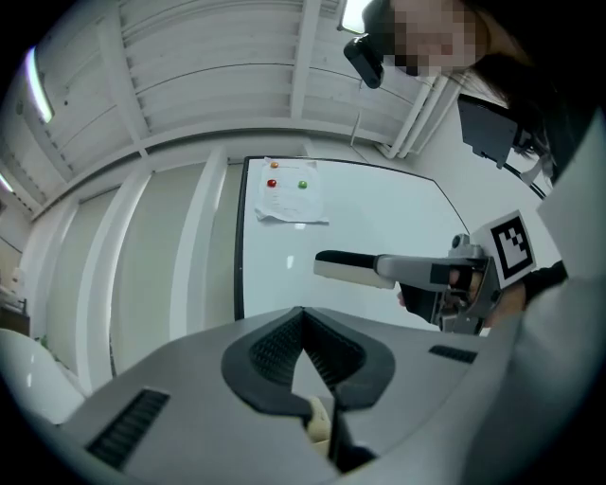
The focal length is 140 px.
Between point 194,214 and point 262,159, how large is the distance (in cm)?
53.5

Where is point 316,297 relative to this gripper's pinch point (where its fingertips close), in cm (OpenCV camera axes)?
(2.3, 7.3, 19.6)

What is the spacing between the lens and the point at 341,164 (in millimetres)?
583

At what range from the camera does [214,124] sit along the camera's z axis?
1.00 metres

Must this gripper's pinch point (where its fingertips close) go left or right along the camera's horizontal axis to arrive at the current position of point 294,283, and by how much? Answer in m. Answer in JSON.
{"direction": "left", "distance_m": 0.028}

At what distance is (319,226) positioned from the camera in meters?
0.40

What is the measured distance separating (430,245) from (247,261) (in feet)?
2.09

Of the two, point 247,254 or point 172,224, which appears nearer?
point 247,254

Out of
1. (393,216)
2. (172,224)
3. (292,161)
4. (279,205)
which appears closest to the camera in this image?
(279,205)

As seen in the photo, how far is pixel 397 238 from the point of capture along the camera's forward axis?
43.0cm

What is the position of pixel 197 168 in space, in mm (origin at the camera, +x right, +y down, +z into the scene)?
(-1054, -735, 1153)

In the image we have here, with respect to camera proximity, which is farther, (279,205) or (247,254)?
(279,205)

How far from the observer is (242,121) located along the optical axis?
1059 mm

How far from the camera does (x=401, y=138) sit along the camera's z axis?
3.966 feet

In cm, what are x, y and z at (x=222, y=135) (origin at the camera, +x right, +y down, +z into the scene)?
(-82.4, -109.2, 117.0)

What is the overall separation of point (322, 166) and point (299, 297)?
50.7 cm

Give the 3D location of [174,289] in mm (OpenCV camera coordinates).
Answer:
(-578, 217, 502)

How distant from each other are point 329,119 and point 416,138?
3.468ft

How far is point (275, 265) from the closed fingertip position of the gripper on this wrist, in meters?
0.23

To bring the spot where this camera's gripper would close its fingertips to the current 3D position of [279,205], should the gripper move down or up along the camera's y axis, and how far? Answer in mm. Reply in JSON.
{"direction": "up", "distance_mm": 160}

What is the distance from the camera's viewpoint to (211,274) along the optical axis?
29.27 inches

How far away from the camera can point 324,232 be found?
39.1cm

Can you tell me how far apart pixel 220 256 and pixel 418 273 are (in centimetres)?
92.8

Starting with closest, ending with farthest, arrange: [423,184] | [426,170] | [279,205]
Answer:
[279,205], [423,184], [426,170]

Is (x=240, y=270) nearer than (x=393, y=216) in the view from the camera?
Yes

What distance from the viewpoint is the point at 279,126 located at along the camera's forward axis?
117.4cm

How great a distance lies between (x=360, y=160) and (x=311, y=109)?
76.1 centimetres
